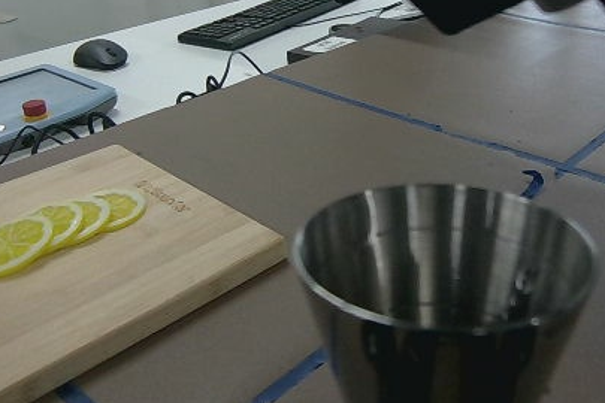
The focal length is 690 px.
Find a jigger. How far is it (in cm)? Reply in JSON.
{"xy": [447, 291], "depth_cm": 13.7}
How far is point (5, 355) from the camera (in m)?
0.374
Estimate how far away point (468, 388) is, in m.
0.099
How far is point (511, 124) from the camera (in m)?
0.680
